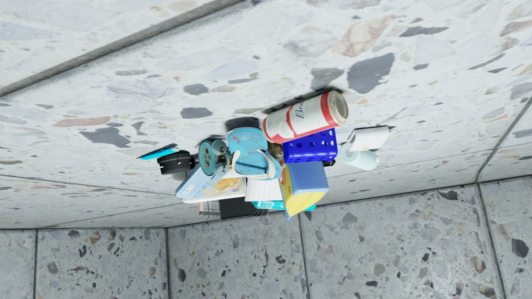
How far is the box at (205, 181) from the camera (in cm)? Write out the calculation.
Edge pixels: (187, 199), (226, 162)
Physical size parallel to the image plane ≈ 15.3 cm
Size in the image = √((226 − 187)² + (199 − 162)²) = 54 px
Focal length ≈ 380 px
Depth = focal length × physical size ÷ size in the image = 380 × 15.3 ÷ 54 = 107.7 cm
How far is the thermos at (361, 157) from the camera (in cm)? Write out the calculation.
Edge pixels: (338, 150), (378, 163)
Physical size parallel to the image plane ≈ 12.9 cm
Size in the image = √((378 − 338)² + (163 − 150)²) = 42 px
Depth = focal length × physical size ÷ size in the image = 380 × 12.9 ÷ 42 = 116.7 cm
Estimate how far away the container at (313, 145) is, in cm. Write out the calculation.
Edge pixels: (283, 151), (337, 144)
Physical size parallel to the image plane ≈ 12.9 cm
Size in the image = √((337 − 283)² + (151 − 144)²) = 54 px
Depth = focal length × physical size ÷ size in the image = 380 × 12.9 ÷ 54 = 90.8 cm
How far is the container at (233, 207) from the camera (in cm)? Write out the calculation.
Edge pixels: (203, 215), (265, 209)
Physical size parallel to the image plane ≈ 23.2 cm
Size in the image = √((265 − 203)² + (215 − 209)²) = 62 px
Depth = focal length × physical size ÷ size in the image = 380 × 23.2 ÷ 62 = 142.2 cm
